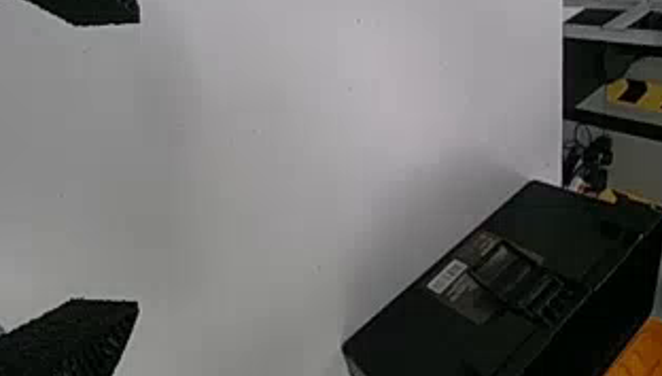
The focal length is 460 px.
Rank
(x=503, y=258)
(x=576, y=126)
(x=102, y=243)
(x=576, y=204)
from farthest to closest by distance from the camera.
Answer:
1. (x=576, y=126)
2. (x=576, y=204)
3. (x=503, y=258)
4. (x=102, y=243)

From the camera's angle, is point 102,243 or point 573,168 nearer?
point 102,243

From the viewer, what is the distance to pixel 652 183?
8.057 feet

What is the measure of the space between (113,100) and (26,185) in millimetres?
69

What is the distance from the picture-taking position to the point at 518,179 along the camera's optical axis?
23.08 inches

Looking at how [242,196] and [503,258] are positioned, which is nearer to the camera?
[242,196]

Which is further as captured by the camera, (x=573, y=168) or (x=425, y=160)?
(x=573, y=168)

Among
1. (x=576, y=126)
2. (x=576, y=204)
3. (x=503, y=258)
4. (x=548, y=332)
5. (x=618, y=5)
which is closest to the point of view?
(x=548, y=332)

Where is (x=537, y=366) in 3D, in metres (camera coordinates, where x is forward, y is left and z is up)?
(0.593, -0.256, -0.221)

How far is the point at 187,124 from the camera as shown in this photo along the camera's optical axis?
0.30 m

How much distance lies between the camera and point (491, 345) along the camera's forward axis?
0.43 meters

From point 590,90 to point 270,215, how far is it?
2297 mm

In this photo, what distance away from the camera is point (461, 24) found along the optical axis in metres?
0.43

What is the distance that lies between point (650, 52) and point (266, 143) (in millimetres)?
2541

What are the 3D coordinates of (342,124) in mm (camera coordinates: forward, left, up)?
(383, -9, 53)

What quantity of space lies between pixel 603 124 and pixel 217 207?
1663mm

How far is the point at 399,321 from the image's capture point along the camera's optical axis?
0.48 meters

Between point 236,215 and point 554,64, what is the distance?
1.386 feet

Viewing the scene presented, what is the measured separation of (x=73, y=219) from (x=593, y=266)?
45.8 cm

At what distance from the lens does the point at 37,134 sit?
25.1 centimetres

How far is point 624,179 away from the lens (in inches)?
100.88

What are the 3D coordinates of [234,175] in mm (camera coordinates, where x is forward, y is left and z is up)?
(339, 72, 10)

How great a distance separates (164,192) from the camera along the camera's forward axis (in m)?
0.31
